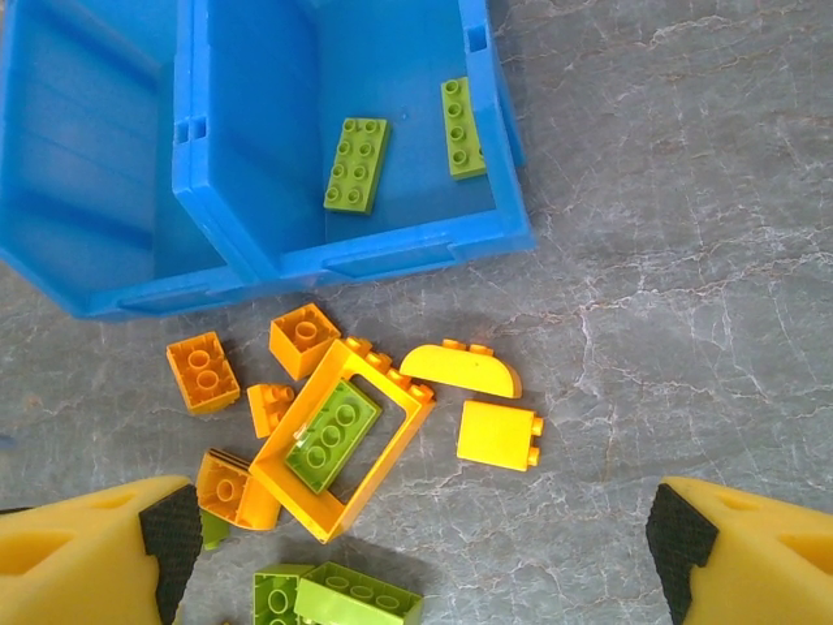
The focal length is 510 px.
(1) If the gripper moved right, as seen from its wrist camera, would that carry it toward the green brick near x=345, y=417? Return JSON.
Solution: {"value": "no"}
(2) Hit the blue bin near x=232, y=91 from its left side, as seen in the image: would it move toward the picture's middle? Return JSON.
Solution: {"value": "yes"}
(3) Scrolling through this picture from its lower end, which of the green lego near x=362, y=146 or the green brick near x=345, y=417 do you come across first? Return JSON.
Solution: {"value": "the green brick"}
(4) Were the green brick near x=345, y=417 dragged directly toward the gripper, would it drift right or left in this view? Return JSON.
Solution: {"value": "right"}
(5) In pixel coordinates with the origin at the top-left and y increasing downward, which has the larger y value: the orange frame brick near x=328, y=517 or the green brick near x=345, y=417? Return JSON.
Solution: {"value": "the orange frame brick"}
